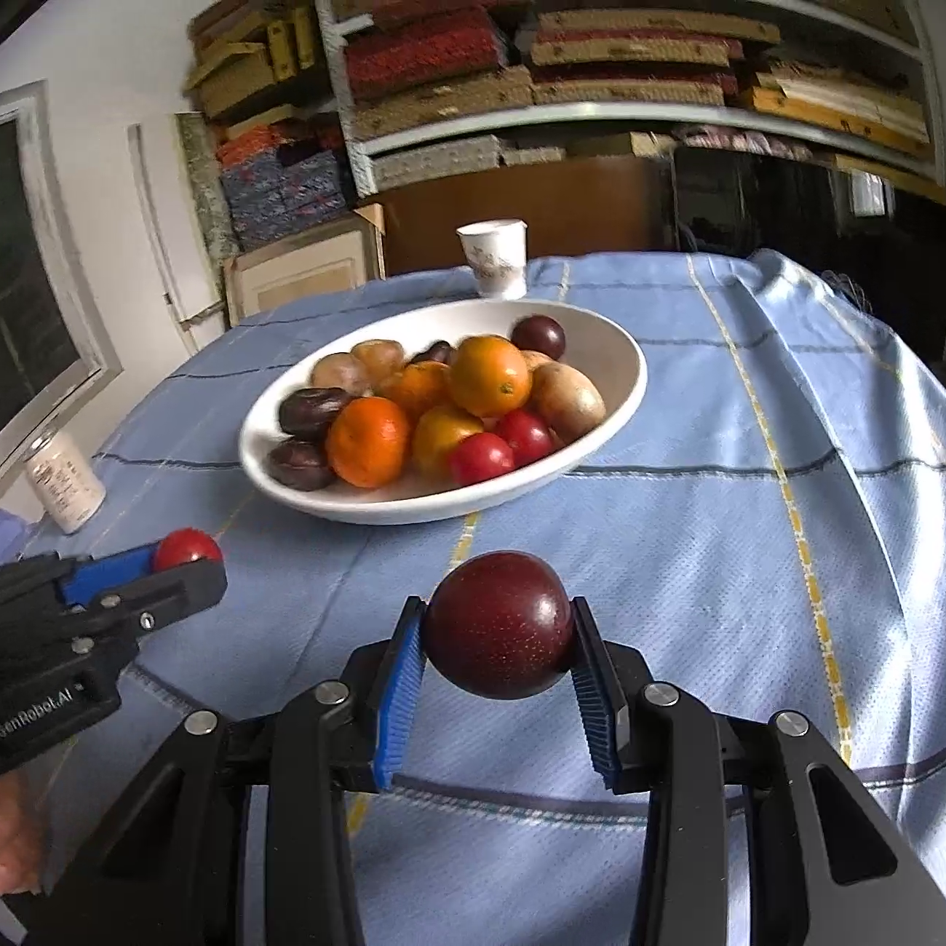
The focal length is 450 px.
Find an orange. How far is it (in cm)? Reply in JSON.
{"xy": [368, 438], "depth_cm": 20.7}
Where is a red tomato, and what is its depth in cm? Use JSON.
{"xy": [481, 458], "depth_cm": 18.7}
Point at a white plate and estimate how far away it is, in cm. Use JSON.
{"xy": [602, 349], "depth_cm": 28.6}
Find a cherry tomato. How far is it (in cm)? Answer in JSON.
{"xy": [182, 546], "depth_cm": 13.7}
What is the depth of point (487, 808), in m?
0.118
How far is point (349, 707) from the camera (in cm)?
7.5
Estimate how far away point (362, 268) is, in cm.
120.5
